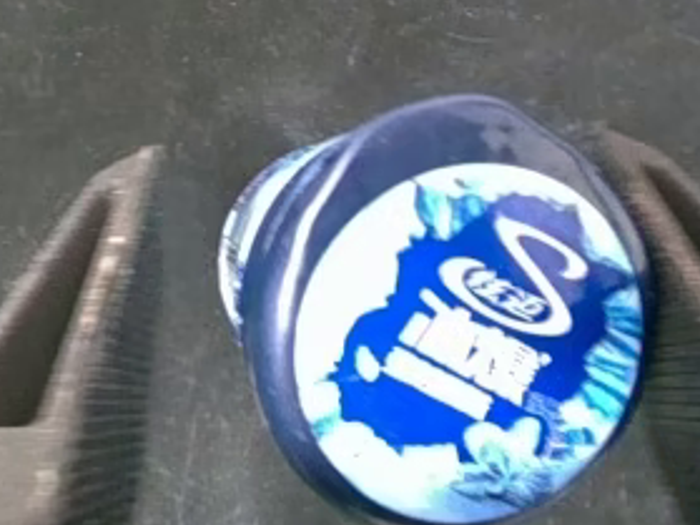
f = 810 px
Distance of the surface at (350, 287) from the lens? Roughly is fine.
~0.08 meters.
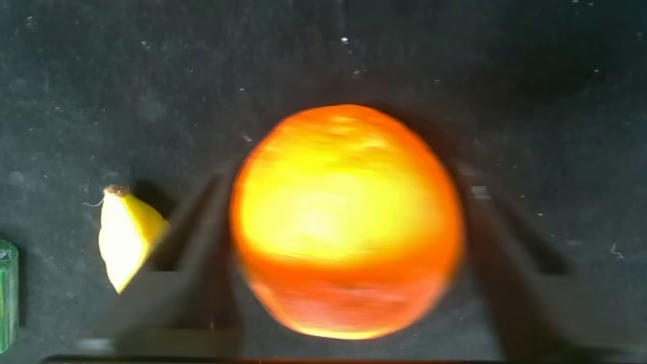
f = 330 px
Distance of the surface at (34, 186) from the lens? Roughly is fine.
~0.15 meters.
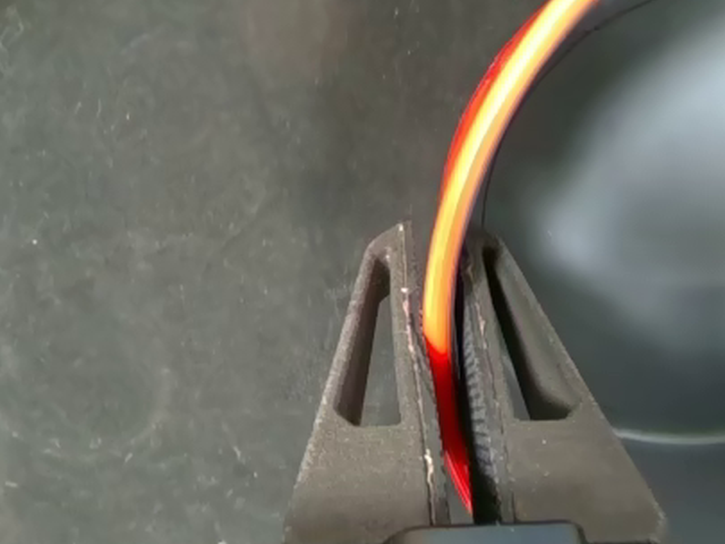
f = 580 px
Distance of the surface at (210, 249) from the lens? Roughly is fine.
~0.15 meters.
